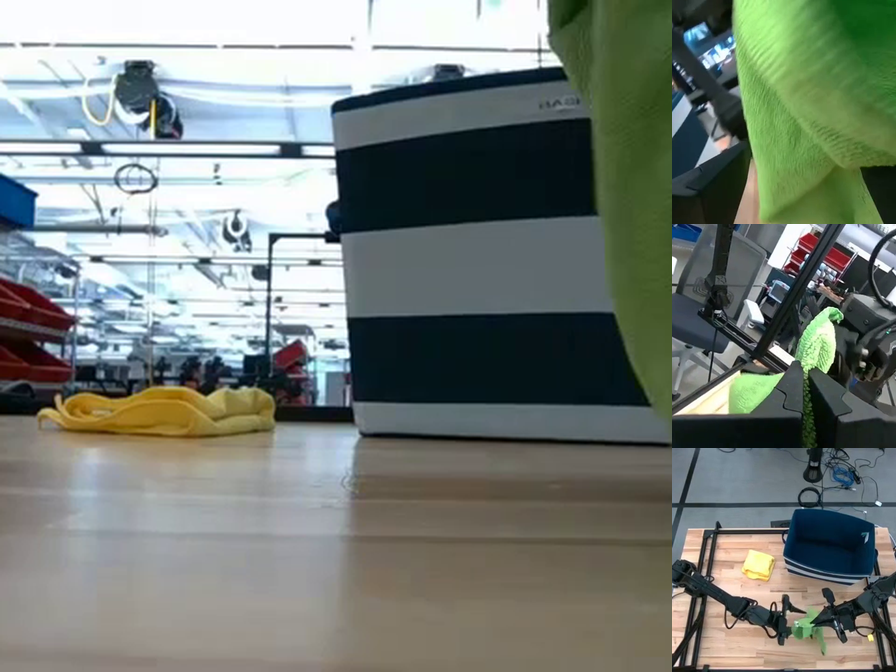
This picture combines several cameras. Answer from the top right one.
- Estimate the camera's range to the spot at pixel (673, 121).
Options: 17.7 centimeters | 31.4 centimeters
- 31.4 centimeters
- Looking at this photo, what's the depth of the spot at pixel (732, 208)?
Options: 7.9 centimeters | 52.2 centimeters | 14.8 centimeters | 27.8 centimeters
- 7.9 centimeters
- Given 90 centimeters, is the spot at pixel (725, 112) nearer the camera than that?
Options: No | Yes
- Yes
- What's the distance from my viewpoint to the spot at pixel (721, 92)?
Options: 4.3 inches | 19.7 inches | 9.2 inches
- 19.7 inches
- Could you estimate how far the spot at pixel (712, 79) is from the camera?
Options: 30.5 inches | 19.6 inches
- 19.6 inches
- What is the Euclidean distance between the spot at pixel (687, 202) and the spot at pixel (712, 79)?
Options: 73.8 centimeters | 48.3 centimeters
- 48.3 centimeters
